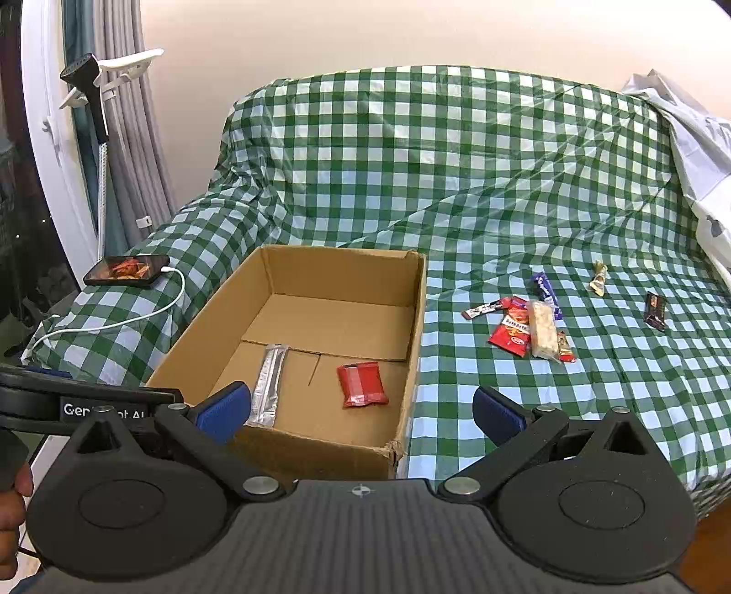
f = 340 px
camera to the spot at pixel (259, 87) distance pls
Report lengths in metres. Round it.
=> 0.76 metres
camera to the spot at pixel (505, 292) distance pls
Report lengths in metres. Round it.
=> 0.64 metres
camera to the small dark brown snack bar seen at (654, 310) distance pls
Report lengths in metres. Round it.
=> 0.52 metres
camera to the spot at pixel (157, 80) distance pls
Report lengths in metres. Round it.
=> 0.82 metres
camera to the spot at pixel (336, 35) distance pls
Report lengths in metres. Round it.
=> 0.72 metres
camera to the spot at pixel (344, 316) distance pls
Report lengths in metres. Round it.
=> 0.57 metres
